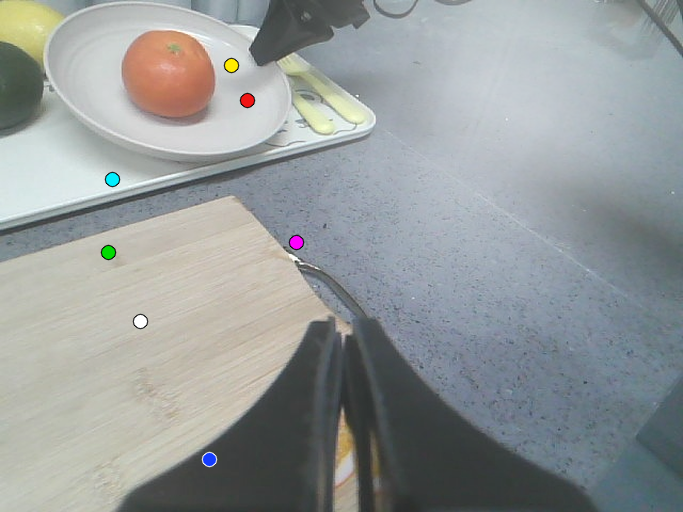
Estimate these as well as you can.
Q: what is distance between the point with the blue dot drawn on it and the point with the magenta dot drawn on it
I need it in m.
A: 0.324 m
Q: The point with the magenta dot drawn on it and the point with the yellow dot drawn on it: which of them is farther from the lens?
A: the point with the yellow dot drawn on it
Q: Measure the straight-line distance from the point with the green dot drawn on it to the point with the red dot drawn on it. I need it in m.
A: 0.221 m
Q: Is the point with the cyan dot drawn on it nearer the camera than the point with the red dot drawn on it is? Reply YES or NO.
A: YES
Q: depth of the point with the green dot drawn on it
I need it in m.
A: 0.332 m
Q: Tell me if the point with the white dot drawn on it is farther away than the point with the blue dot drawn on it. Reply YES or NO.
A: YES
